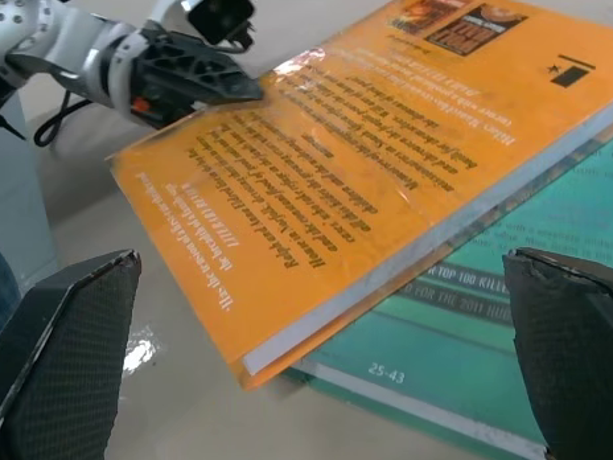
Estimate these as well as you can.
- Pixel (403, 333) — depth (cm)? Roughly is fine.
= 21
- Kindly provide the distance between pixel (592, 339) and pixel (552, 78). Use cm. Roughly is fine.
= 21
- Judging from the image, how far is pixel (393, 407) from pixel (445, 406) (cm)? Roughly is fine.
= 2
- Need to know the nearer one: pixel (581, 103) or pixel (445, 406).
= pixel (445, 406)
